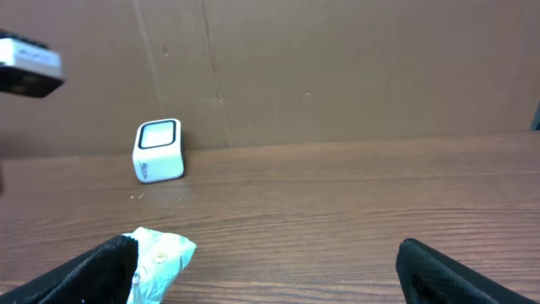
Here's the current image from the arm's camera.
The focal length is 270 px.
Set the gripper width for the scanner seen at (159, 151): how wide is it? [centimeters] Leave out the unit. 9.2
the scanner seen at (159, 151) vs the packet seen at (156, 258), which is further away scanner
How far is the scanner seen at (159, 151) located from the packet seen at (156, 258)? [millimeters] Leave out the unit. 348
